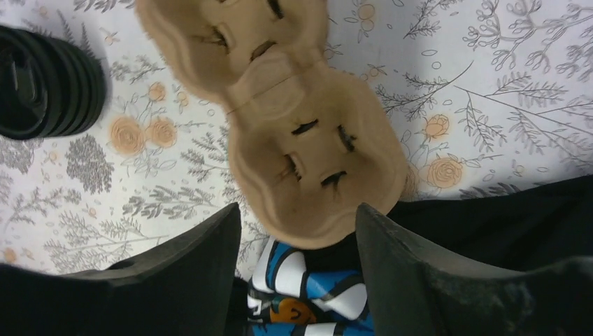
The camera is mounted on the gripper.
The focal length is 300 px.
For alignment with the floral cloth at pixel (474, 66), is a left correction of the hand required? No.
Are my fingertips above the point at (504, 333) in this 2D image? Yes.
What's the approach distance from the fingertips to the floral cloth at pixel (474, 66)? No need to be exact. Approximately 5 inches.
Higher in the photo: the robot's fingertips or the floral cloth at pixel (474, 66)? The floral cloth at pixel (474, 66).
